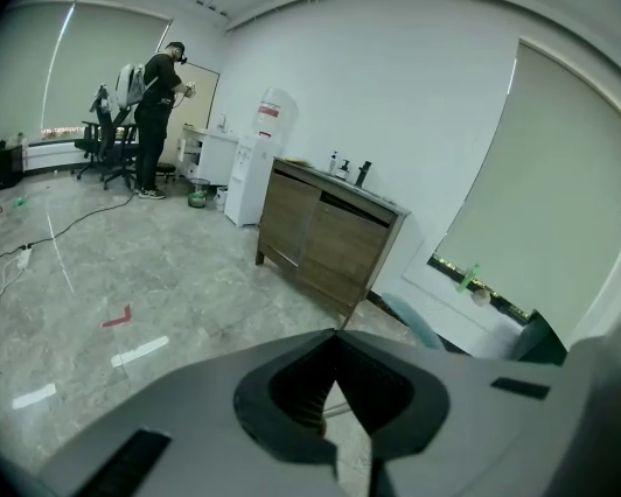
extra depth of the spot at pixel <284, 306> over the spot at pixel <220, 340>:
0.315 m
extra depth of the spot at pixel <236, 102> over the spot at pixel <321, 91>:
0.721 m
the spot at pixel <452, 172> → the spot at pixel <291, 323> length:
1.339 m
